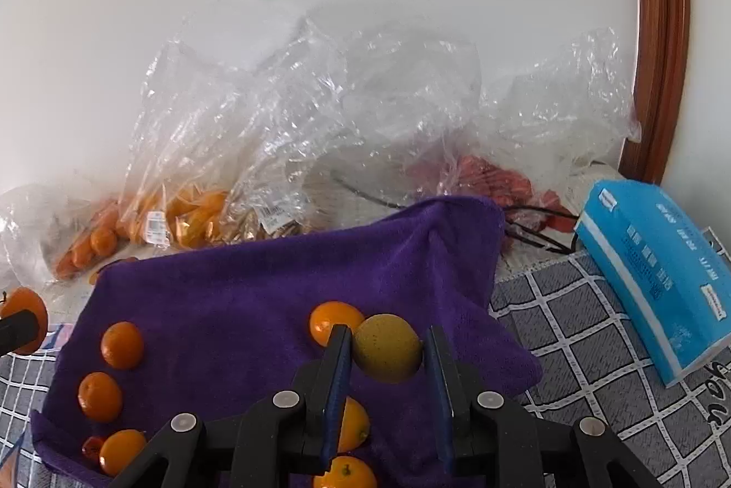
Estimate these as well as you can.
- For the purple towel located at <250, 282> to end up at the yellow-green round fruit located at <387, 347>, does it shift right or left?
- Right
- Relative to the blue tissue pack located at <663, 271>, how far left/right, up/down and forward/back is the purple towel located at <250, 282>, using the camera's directions?
- Left by 29.1 centimetres, then down by 1.3 centimetres, then forward by 10.6 centimetres
- Is the yellow-green round fruit located at <387, 347> less than 5 centimetres wide? Reply YES or NO.
- YES
